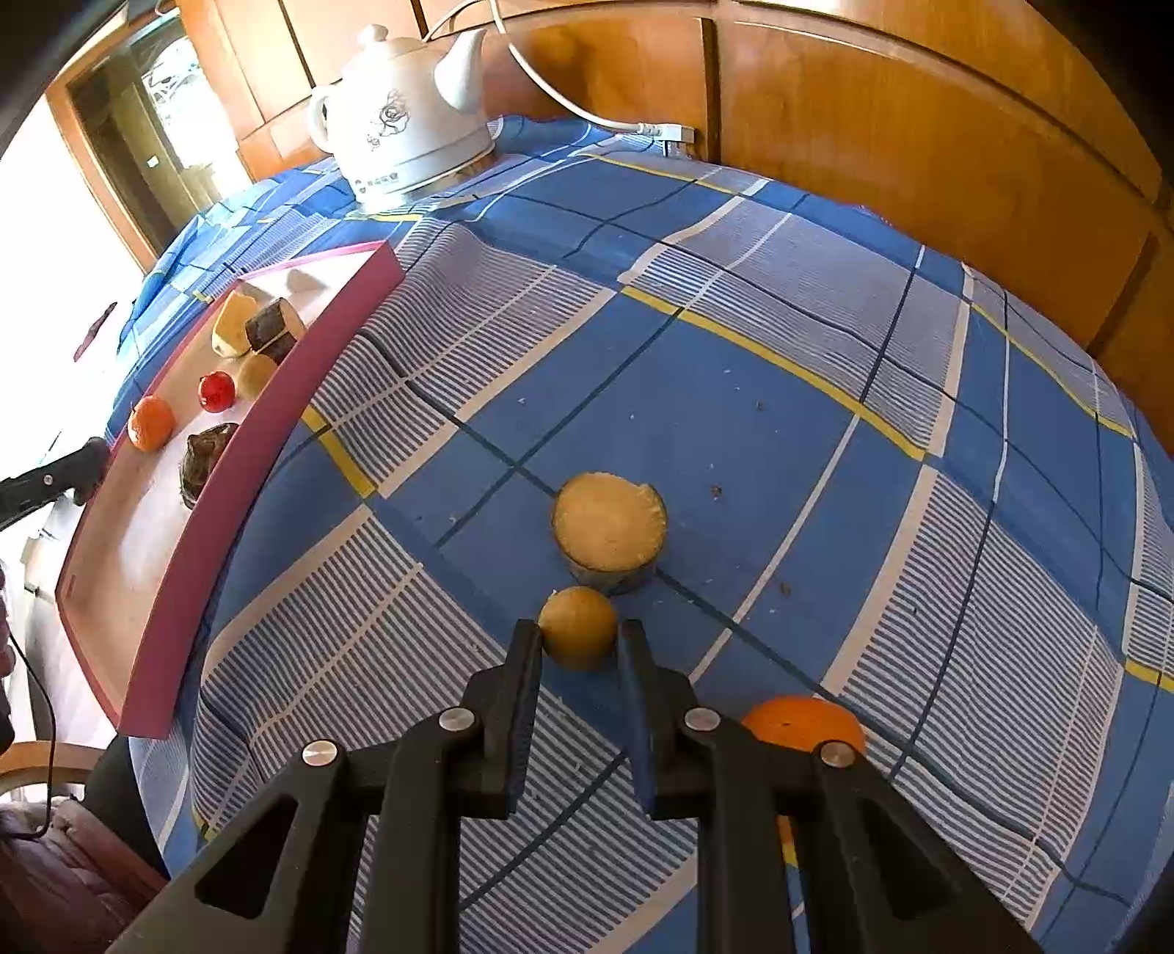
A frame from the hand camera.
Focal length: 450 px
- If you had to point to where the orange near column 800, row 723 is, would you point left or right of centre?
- right
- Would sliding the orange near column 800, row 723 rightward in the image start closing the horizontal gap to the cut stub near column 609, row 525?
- no
